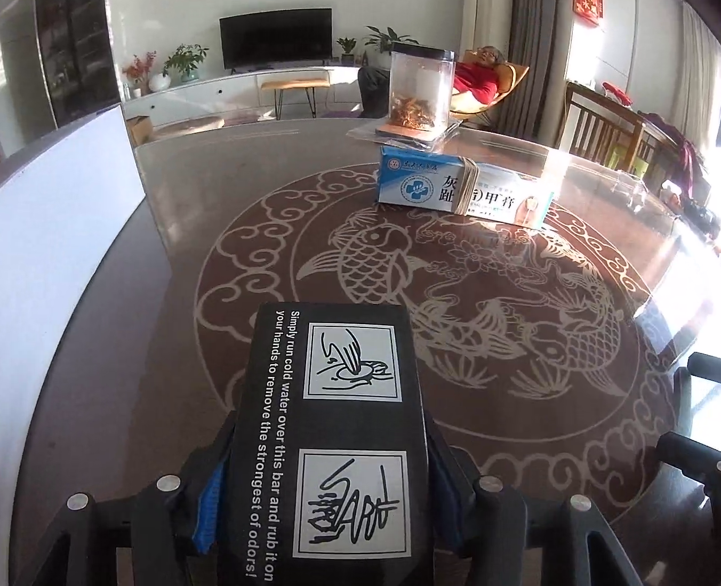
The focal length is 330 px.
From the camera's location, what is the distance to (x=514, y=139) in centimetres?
48.0

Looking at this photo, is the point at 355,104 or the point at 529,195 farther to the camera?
the point at 355,104

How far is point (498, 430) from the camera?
12.4 cm

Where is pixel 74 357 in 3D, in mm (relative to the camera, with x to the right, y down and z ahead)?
(-161, 31, 131)

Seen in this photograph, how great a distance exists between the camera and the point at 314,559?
0.059 m

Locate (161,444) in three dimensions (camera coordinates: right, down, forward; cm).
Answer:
(-8.2, 6.2, 10.7)

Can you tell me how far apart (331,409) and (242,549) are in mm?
47

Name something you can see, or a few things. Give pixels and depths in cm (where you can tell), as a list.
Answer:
- flat plastic packet [406,131]: 37.2 cm
- white board [3,286]
- black box [334,435]: 8.4 cm
- clear jar [419,95]

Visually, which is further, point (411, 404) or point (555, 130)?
point (555, 130)

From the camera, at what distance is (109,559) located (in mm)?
39

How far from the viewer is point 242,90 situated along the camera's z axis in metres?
2.104

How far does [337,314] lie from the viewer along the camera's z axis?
0.115m

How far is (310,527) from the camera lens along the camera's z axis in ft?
0.215

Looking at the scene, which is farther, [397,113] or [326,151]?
[397,113]

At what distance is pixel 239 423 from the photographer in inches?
3.34

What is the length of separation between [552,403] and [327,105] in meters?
2.650

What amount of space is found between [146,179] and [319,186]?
205 mm

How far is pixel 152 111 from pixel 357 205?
2.878 meters
